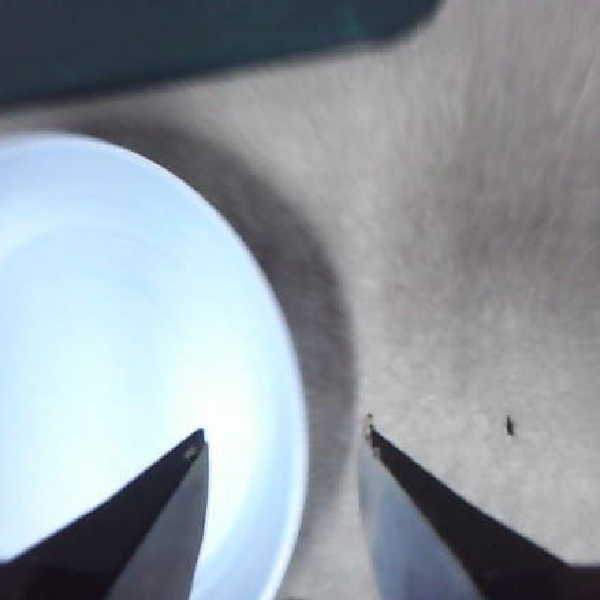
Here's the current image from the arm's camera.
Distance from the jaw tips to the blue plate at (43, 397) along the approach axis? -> 0.114 m
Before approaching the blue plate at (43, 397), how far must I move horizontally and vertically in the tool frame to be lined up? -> Left: 0.096 m; down: 0.042 m
